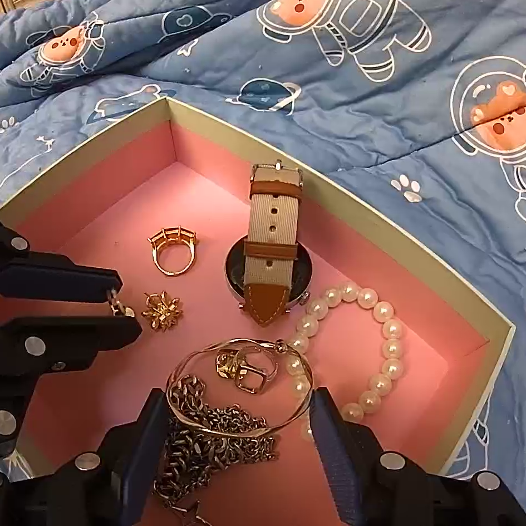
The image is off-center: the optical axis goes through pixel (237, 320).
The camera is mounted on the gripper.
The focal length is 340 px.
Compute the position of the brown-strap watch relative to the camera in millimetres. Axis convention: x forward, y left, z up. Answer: (111, -11, 20)
